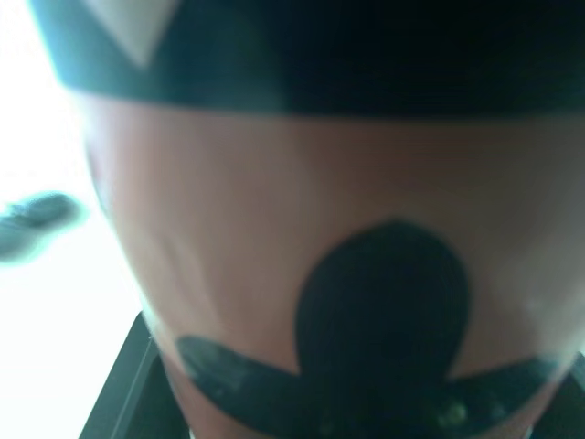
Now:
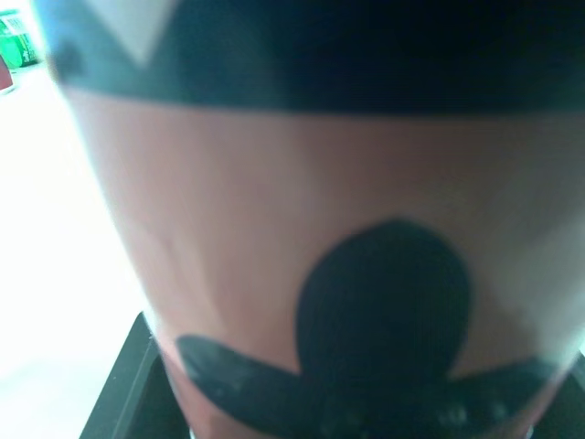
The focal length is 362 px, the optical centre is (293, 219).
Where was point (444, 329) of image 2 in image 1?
on the gripper
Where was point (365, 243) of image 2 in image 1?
moved
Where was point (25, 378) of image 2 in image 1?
out of view
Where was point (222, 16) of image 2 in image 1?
on the gripper
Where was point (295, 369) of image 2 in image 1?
moved
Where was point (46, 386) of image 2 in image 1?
out of view
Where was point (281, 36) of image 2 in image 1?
on the gripper
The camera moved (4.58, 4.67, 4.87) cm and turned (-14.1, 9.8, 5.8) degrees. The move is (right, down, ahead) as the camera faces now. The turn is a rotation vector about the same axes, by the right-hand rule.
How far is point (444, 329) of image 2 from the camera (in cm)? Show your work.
In image 1: it moves with the camera, so can't triangulate
Depth ≈ 5.8 cm
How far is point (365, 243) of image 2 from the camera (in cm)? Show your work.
In image 1: it moved, so can't triangulate
Depth ≈ 5.3 cm
